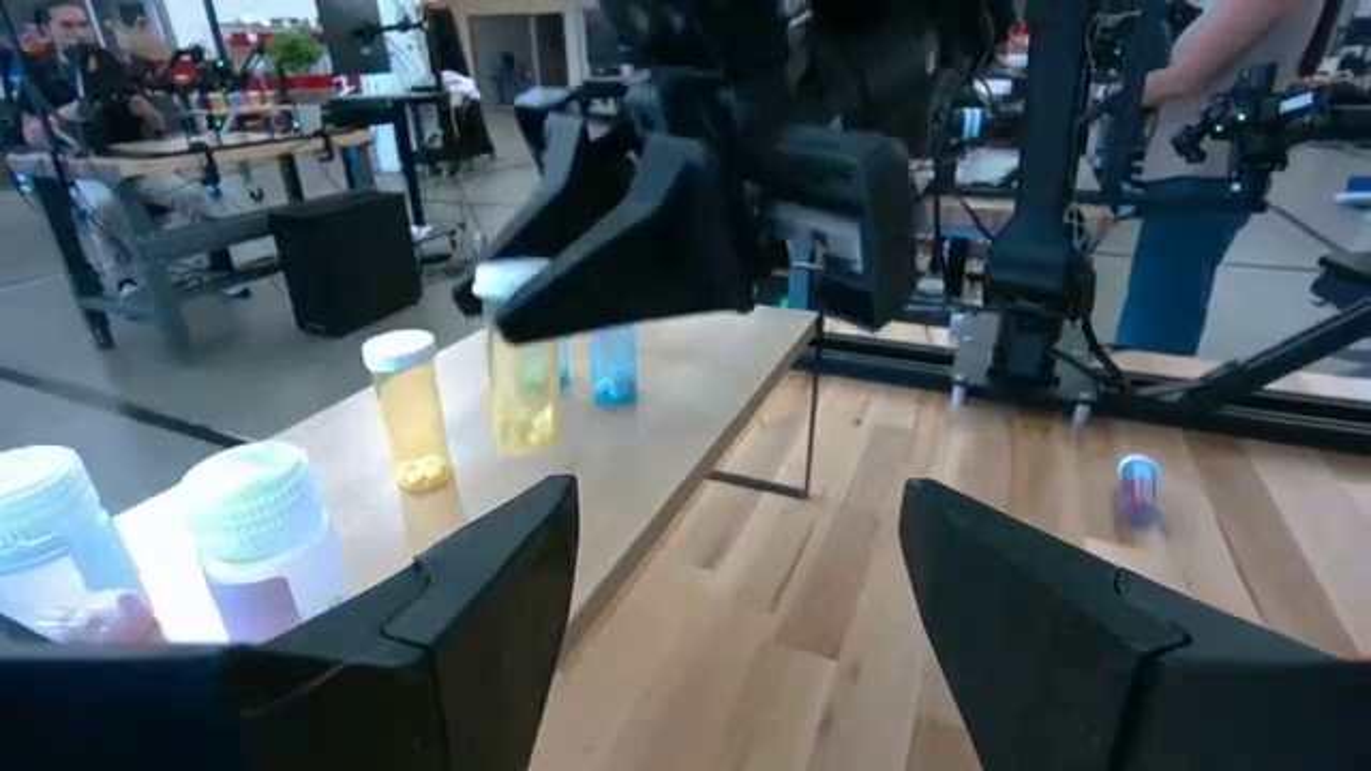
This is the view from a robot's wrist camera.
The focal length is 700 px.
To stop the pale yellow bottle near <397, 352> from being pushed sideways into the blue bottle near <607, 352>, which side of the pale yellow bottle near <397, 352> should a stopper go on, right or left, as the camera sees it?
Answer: right
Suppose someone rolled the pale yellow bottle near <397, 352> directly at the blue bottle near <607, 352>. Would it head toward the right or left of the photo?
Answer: right
